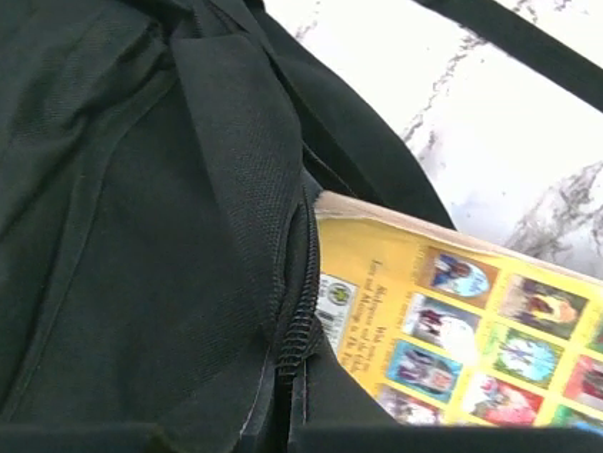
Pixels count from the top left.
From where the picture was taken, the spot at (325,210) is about 10 in away.
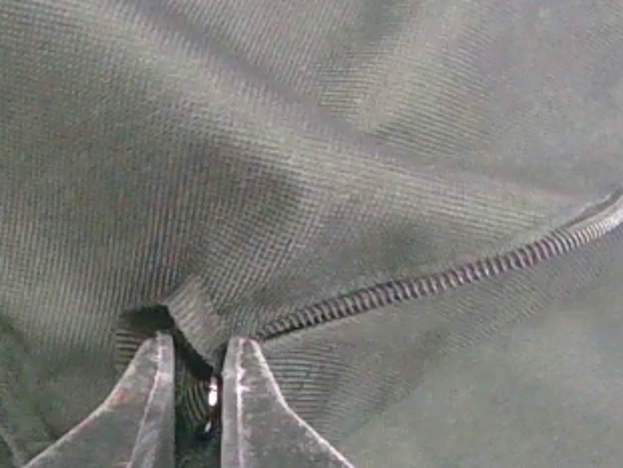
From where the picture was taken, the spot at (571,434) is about 9 in away.
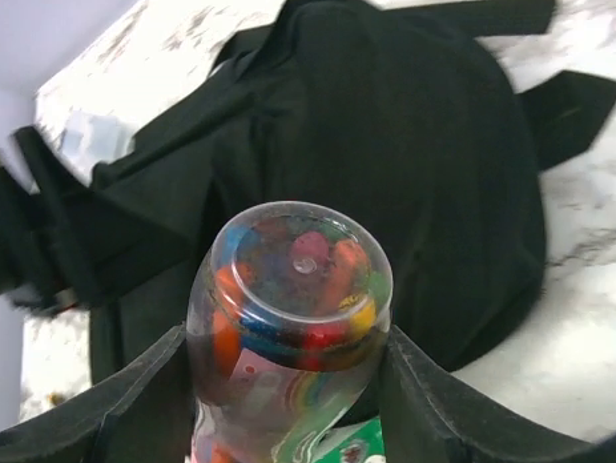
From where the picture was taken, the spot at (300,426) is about 5 in away.
